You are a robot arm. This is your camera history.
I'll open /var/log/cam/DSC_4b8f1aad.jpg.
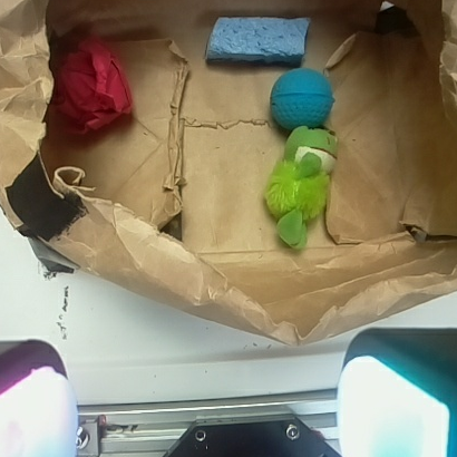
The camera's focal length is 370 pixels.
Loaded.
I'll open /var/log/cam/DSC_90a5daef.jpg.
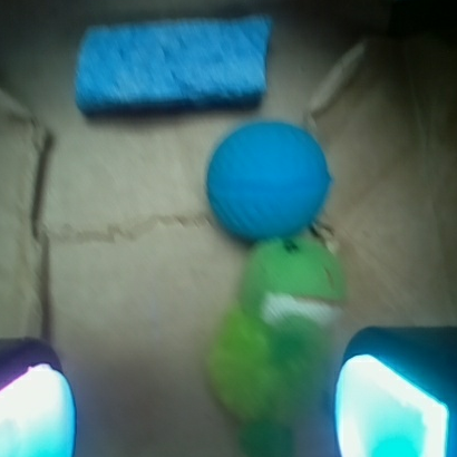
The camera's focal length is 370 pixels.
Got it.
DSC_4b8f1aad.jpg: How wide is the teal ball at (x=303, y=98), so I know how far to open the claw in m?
0.039 m.
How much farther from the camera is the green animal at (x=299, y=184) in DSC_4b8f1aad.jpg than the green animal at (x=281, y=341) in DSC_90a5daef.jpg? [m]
0.119 m.
